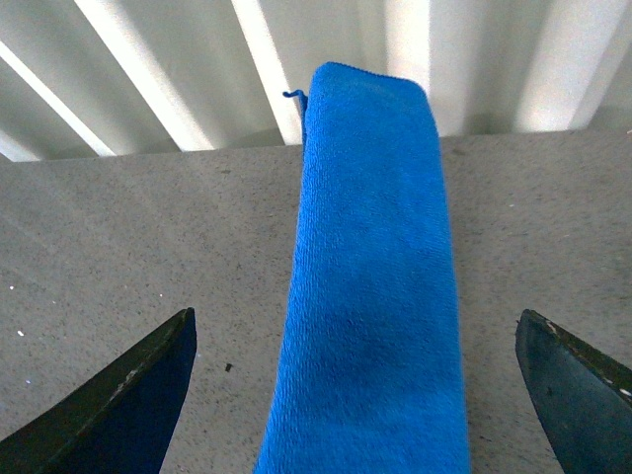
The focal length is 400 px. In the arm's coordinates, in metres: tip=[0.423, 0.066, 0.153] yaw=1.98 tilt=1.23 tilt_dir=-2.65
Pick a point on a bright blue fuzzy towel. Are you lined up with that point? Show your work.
Bright blue fuzzy towel: pixel (369, 400)
Spot straight below the gripper: (384, 439)
Gap right in the image ≈ -0.005 m
Gap up in the image ≈ 0.016 m
Image right, in the arm's axes = (cos(yaw), sin(yaw)) = (cos(1.98), sin(1.98)) = (-0.398, 0.917)
Image up, in the arm's axes = (-sin(yaw), cos(yaw)) = (-0.917, -0.398)
Move = gap right × image right + gap up × image up = -0.005 × (-0.398, 0.917) + 0.016 × (-0.917, -0.398) = (-0.013, -0.011) m
Target = tip + move = (0.423, 0.066) + (-0.013, -0.011) = (0.410, 0.055) m
Length of the move = √((-0.013)² + (-0.011)²) = 0.017 m
Lined up (within 0.02 m)? 0.017 < 0.02, so yes
